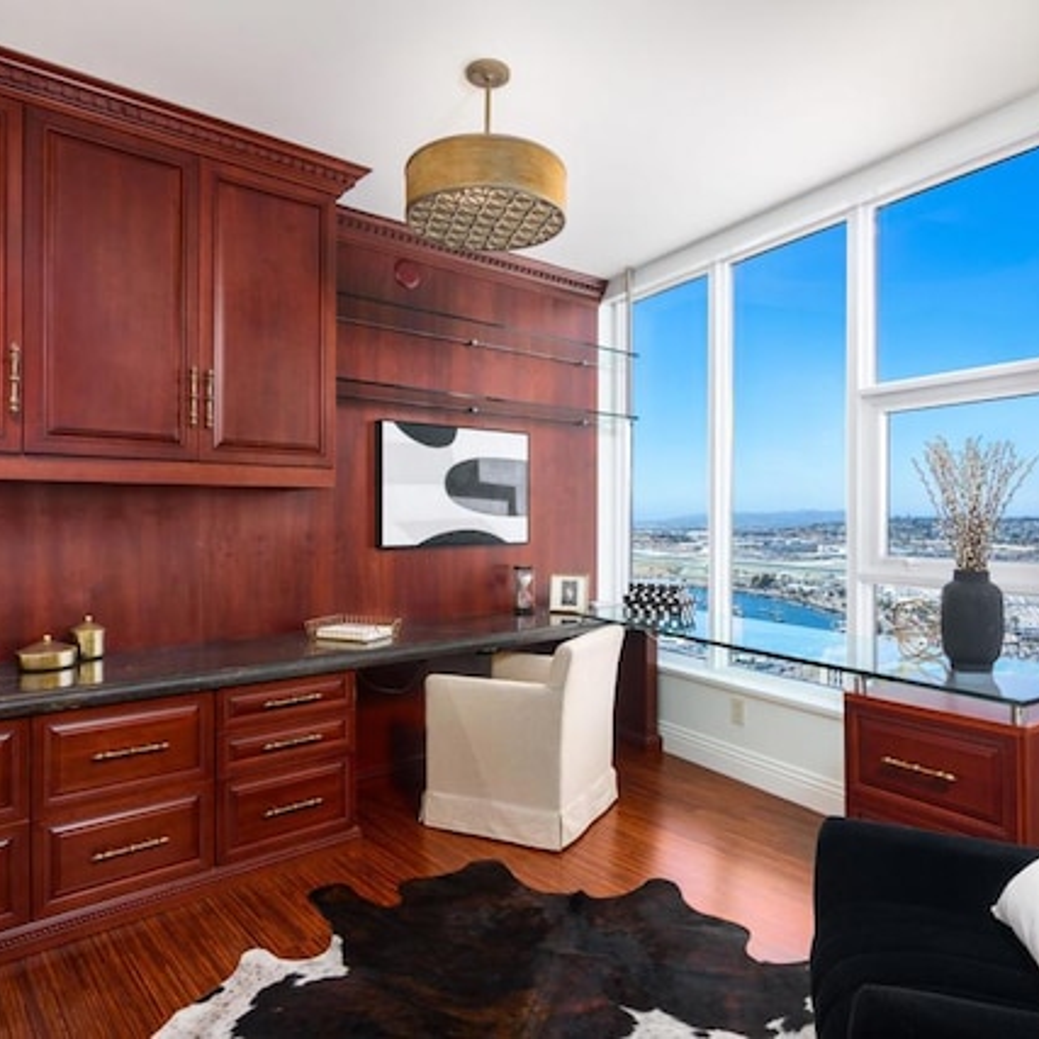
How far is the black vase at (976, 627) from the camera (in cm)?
237.9
